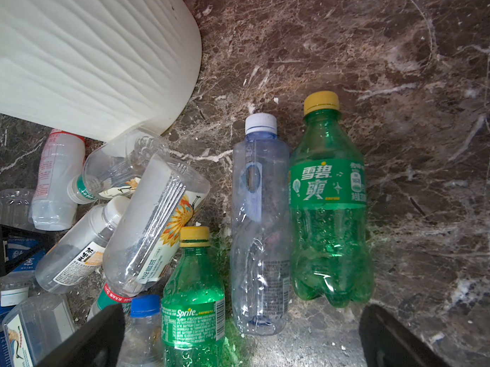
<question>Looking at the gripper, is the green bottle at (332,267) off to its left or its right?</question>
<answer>right</answer>
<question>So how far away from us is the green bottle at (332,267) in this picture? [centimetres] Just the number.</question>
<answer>17.1</answer>
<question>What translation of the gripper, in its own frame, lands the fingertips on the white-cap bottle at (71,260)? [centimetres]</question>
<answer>left by 20.8, then down by 12.4, then forward by 15.6</answer>
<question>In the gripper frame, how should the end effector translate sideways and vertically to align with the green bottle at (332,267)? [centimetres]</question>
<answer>right by 6.5, then down by 4.1</answer>
